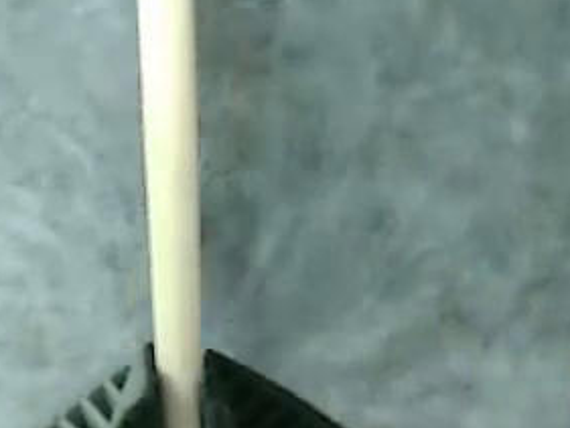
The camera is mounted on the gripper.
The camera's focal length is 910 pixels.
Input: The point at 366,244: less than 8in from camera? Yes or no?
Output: yes
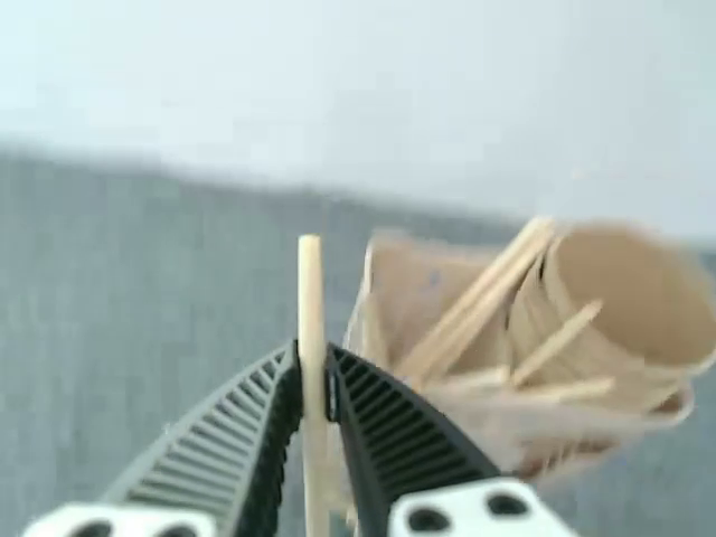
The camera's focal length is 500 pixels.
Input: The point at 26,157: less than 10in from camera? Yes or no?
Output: no
